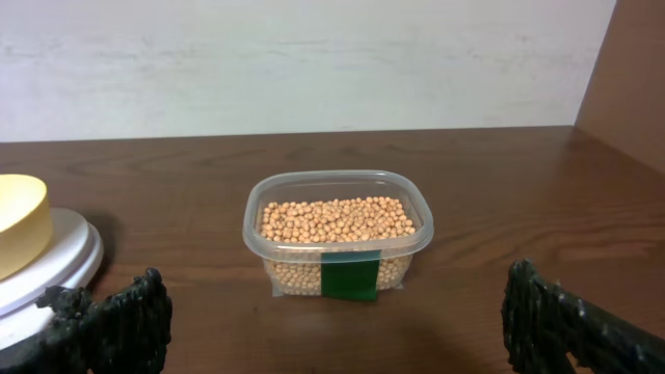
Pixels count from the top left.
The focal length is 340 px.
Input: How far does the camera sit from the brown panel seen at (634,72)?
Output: 53.5 centimeters.
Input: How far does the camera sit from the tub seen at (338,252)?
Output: 25.3 centimeters.
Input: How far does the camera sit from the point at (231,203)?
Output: 42.9 centimeters.
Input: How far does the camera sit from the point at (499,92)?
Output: 60.9 centimeters.
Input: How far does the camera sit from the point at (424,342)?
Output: 26.3 centimeters.
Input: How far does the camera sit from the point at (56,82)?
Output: 52.6 centimeters.
